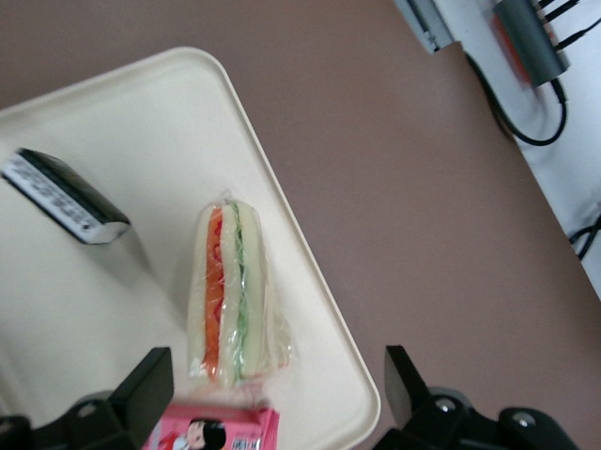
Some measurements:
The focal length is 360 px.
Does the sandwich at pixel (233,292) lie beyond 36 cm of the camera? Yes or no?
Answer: no
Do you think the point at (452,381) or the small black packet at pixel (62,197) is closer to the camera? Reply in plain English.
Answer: That's the small black packet at pixel (62,197).
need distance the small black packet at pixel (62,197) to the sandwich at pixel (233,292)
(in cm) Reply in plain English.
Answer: Around 13.3 cm, point to point.
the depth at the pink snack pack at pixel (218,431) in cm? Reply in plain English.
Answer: Somewhere near 27.7 cm.
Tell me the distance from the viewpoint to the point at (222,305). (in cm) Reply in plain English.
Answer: I'd say 24.4 cm.
